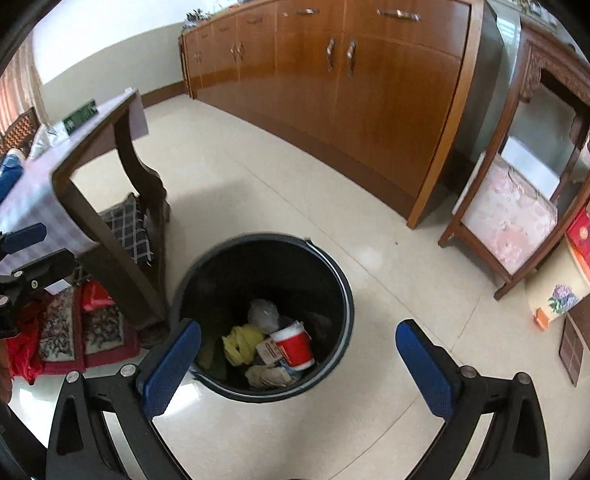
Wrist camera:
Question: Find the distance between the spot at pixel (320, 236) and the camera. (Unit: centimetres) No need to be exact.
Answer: 67 centimetres

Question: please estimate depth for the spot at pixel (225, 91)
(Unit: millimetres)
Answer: 1273 millimetres

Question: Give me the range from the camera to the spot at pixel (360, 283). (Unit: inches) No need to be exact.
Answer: 22 inches

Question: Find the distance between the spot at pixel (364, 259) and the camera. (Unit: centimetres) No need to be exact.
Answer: 62 centimetres

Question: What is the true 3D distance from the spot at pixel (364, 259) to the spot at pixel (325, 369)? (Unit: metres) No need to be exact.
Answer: 0.43 metres

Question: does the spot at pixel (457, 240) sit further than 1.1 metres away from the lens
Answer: no

